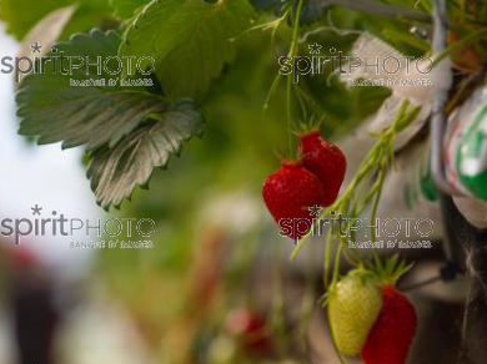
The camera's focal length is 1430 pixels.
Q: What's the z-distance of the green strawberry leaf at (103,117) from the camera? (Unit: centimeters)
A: 62.3 cm
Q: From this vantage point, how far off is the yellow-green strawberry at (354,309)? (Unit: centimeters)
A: 62.5 cm
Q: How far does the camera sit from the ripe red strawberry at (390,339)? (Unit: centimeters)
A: 63.8 cm
